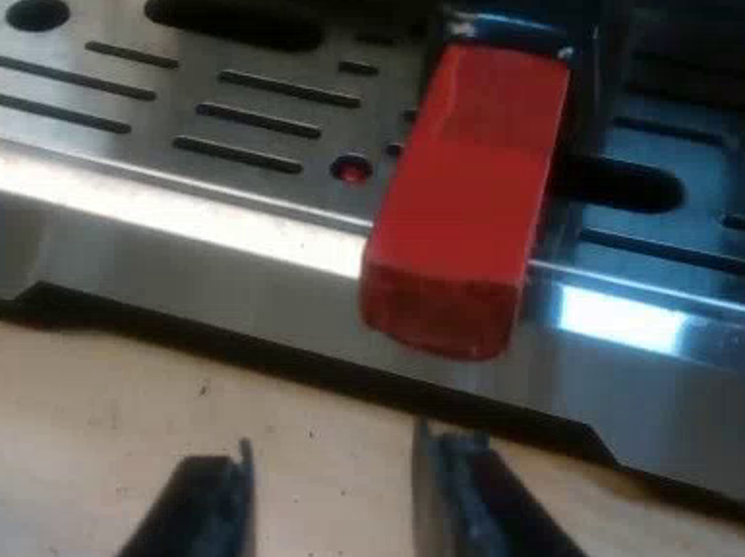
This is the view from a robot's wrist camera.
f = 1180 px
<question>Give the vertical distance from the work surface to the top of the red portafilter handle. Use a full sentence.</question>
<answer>The top of the red portafilter handle is 153 mm above the work surface.</answer>
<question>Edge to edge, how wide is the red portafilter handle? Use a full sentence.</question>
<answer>The red portafilter handle is approximately 20 mm in width.</answer>
